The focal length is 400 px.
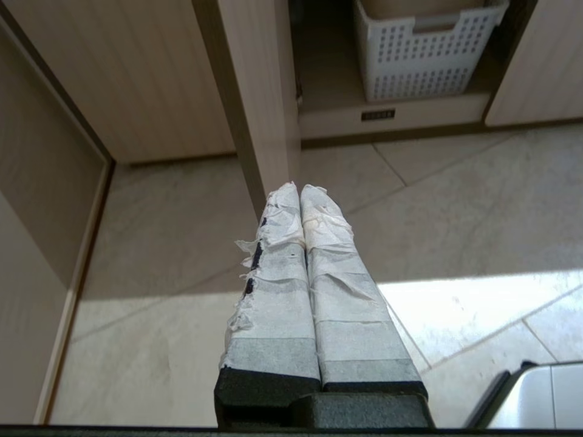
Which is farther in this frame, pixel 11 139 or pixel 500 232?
pixel 500 232

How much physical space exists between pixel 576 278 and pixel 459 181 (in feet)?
0.92

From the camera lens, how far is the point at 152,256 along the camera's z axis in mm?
840

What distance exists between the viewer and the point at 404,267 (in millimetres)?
786

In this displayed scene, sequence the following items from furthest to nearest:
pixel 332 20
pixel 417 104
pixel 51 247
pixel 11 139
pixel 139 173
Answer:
pixel 332 20, pixel 139 173, pixel 417 104, pixel 51 247, pixel 11 139

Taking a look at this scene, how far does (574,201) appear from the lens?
0.83m

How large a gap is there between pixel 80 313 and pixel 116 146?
0.38 metres

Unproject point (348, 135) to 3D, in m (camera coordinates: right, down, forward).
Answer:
(0.129, -0.193, 0.924)

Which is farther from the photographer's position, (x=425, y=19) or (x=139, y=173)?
(x=139, y=173)

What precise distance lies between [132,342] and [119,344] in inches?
0.95

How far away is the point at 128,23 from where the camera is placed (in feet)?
2.08

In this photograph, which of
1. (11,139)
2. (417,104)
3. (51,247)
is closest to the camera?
(11,139)

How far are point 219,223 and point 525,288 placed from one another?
61.6 centimetres

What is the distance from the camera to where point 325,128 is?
90.3 cm

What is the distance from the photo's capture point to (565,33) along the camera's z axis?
703 mm

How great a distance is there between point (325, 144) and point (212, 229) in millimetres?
341

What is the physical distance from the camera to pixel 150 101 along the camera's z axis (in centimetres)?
78.0

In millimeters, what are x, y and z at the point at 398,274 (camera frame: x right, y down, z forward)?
(206, 109, 779)

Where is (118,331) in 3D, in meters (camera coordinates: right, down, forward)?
(-0.345, 0.223, 0.753)

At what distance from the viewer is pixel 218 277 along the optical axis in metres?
0.80

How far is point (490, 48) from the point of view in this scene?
0.87 meters

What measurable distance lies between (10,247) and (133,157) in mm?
367

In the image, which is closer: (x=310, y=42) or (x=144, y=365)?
(x=144, y=365)
